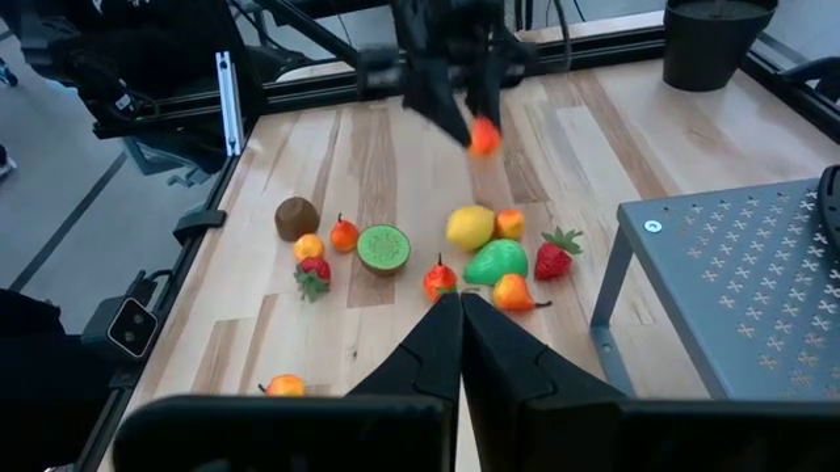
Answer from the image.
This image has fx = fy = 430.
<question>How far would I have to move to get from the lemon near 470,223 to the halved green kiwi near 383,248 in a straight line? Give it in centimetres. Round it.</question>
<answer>9</answer>
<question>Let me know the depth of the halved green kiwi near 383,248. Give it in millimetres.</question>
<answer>406</answer>
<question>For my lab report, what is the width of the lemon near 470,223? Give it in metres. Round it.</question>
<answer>0.05</answer>
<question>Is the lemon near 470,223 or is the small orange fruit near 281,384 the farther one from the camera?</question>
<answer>lemon</answer>
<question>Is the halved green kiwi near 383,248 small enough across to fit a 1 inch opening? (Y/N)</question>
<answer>N</answer>
